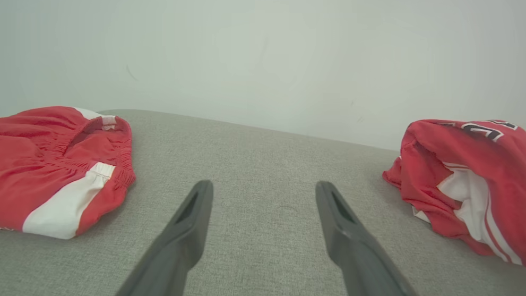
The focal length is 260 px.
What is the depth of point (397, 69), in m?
0.595
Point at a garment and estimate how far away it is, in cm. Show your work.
Location: (473, 175)
Edge pixels: (462, 240), (519, 127)
Apparent size = √((519 − 462)² + (240 − 127)²) = 127 px
Physical size ≈ 12.7 cm
Distance from the camera = focal length × physical size ÷ apparent size = 260 × 12.7 ÷ 127 = 26.0 cm
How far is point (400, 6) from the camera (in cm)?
53.0
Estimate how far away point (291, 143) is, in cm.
43.4
